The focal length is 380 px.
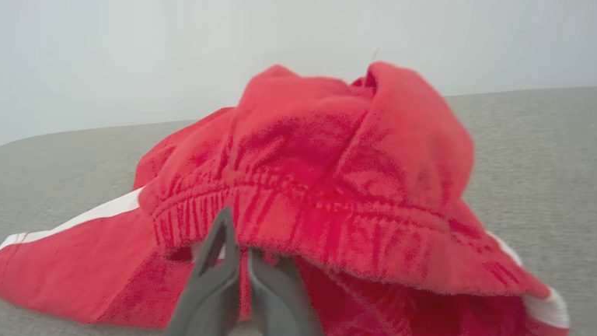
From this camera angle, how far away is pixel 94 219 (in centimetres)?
23.4

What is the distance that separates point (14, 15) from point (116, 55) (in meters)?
0.204

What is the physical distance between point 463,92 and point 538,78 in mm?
81

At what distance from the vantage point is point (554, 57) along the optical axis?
0.473 metres

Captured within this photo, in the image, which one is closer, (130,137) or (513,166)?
(513,166)

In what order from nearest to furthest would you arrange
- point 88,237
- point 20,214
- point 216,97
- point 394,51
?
1. point 88,237
2. point 20,214
3. point 394,51
4. point 216,97

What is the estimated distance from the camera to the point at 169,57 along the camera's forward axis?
59.3cm

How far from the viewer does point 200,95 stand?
613 millimetres

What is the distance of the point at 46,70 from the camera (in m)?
0.665

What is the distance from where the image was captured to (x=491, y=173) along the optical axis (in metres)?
0.234

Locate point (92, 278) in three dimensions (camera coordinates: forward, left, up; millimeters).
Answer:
(194, 113, -60)

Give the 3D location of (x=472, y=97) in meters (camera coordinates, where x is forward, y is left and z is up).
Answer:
(0.344, -0.147, 0.059)

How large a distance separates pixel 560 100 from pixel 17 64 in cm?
82.1

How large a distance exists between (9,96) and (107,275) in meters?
0.736

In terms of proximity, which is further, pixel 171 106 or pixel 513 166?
pixel 171 106

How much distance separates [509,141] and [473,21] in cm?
26.9

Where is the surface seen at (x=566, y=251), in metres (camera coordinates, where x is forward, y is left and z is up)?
(0.176, -0.120, -0.038)

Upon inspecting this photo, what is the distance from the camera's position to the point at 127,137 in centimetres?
41.0

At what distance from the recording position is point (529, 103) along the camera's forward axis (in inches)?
12.50

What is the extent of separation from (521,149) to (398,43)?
29.4 cm

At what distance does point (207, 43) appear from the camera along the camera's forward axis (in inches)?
22.38

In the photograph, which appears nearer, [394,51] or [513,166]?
[513,166]

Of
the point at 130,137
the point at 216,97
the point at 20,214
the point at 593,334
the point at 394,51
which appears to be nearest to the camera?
the point at 593,334
